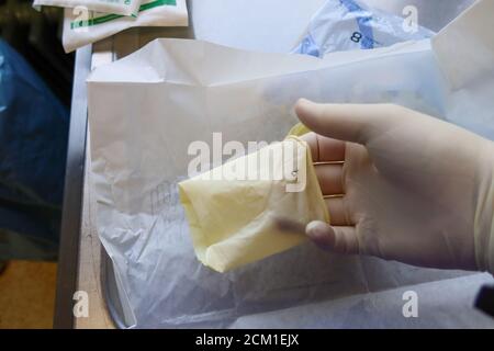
Edge to edge, how wide is the yellow latex glove seen at x=253, y=205 (mm)? Tell me briefly.
Answer: Something like 95 millimetres.
Give me the range from the camera to the yellow latex glove seen at x=253, y=205. In mm, please. Tell me briefly.
Answer: It's 513 millimetres away.
